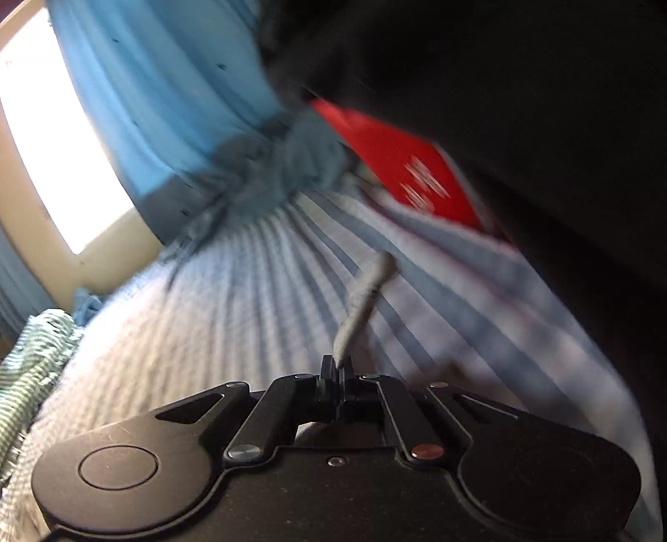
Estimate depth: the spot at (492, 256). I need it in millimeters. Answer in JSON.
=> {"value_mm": 257}
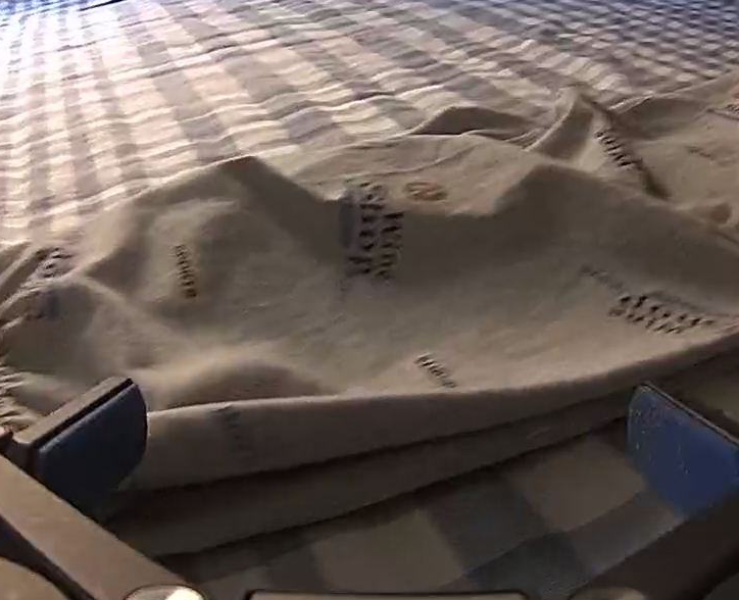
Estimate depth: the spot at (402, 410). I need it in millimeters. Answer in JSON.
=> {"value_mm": 202}
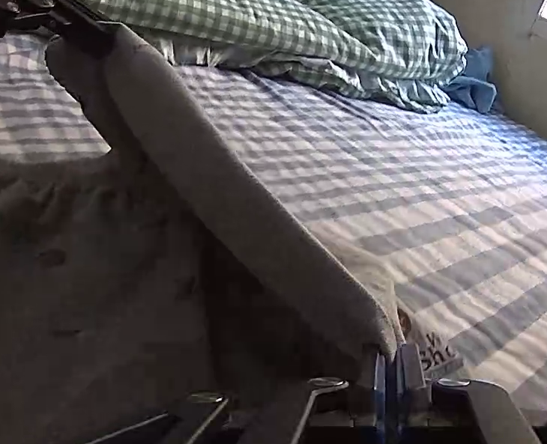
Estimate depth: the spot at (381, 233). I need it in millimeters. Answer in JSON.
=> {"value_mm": 495}
